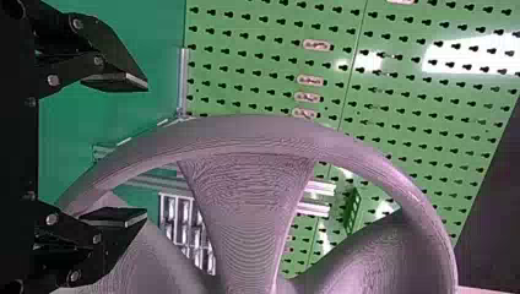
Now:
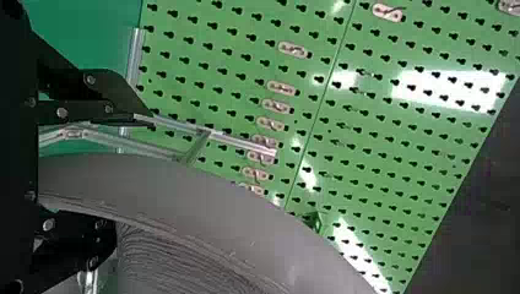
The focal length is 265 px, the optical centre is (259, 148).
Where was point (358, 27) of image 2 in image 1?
[374, 15]
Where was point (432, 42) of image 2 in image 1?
[448, 16]
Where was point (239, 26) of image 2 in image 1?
[267, 32]
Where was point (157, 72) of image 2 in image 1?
[202, 82]
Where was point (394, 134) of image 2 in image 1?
[420, 107]
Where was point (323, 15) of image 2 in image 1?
[340, 10]
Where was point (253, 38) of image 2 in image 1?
[280, 41]
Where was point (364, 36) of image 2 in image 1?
[381, 22]
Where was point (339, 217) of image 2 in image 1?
[376, 191]
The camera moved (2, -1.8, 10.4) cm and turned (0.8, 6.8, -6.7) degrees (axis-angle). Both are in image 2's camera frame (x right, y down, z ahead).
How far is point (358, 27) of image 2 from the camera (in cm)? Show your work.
In image 1: (374, 15)
Lens distortion: small
Without the rotation = (374, 15) rotated by (-0.8, -6.8, 6.7) degrees = (351, 37)
Parallax in y = 37 − 27 = 10 px
Pixels from centre = 37 − 148 = -111 px
Depth = (focal length × move down − pixels from centre × move ahead) / parallax = (265 × (-1.8) − (-111) × 10.4) / 10 = (-477 − (-1154.4)) / 10 = 677.4 / 10 = 67.7 cm
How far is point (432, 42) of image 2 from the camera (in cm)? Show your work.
In image 1: (448, 16)
Lens distortion: small
Without the rotation = (448, 16) rotated by (-0.8, -6.8, 6.7) degrees = (416, 49)
Parallax in x = 416 − 432 = -16 px
Pixels from centre = 416 − 259 = 157 px
Depth = (focal length × move right − pixels from centre × move ahead) / parallax = (265 × 2 − 157 × 10.4) / (-16) = (530 − 1632.8) / (-16) = -1102.8 / (-16) = 68.9 cm
